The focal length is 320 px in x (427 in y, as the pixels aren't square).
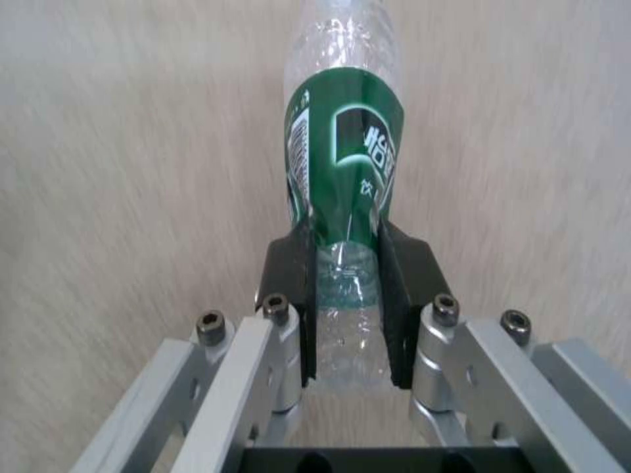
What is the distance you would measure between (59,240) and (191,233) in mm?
75

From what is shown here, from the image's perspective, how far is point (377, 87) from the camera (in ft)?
0.436

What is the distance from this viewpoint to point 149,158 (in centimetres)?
21.4

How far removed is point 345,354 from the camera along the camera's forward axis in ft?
0.385

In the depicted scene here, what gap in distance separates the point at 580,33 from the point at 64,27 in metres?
0.484

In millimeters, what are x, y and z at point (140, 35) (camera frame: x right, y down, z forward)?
(-149, -129, 271)

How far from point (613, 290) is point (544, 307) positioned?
0.046 metres

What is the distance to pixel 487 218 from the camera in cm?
21.9

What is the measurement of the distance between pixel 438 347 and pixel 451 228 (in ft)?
0.465

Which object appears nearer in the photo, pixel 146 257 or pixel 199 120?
pixel 146 257

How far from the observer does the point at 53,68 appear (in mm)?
246

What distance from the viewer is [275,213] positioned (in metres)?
0.203

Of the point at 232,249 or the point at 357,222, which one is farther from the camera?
the point at 232,249

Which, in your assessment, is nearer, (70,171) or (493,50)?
(70,171)

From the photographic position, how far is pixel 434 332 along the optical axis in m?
0.085

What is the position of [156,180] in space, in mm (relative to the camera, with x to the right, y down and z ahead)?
(-103, -27, 207)

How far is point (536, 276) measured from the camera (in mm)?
204
